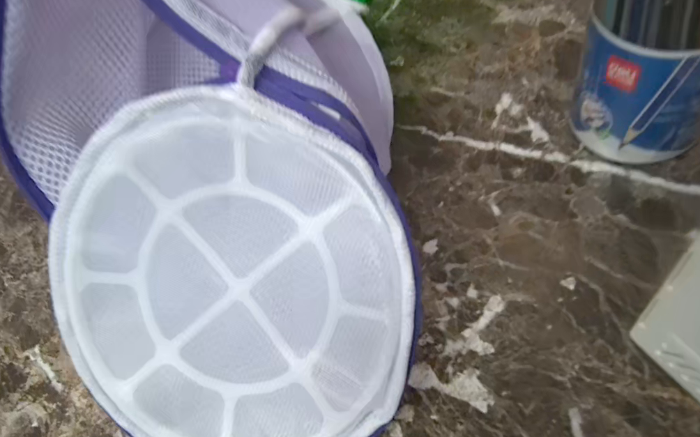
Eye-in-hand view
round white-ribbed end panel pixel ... x=232, y=280
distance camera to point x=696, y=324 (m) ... 0.177
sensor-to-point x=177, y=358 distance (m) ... 0.227
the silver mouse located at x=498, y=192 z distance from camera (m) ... Not visible
